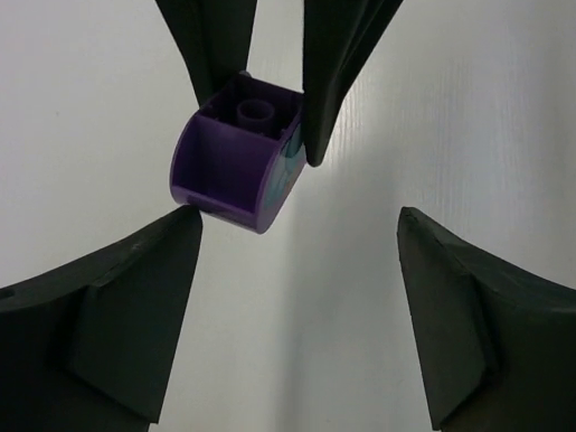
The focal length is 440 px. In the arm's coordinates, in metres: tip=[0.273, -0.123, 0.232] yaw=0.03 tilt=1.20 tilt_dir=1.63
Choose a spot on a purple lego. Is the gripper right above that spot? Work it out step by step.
Purple lego: at (239, 155)
Where the gripper would land: (333, 273)
Offset right in the picture ~ -0.017 m
Offset up in the picture ~ 0.019 m
Picture right, in the arm's axes = (cos(yaw), sin(yaw)) = (cos(0.03), sin(0.03)) = (1.000, 0.030)
Picture up, in the arm's axes = (-sin(yaw), cos(yaw)) = (-0.030, 1.000)
Move = offset right * picture right + offset up * picture up = -0.017 * (1.000, 0.030) + 0.019 * (-0.030, 1.000) = (-0.018, 0.018) m
New position = tip + move = (0.273, -0.123) + (-0.018, 0.018) = (0.255, -0.105) m
Distance to move = sqrt((-0.018)**2 + 0.018**2) = 0.025 m
Lined up (within 0.02 m)? 0.025 >= 0.02, so no
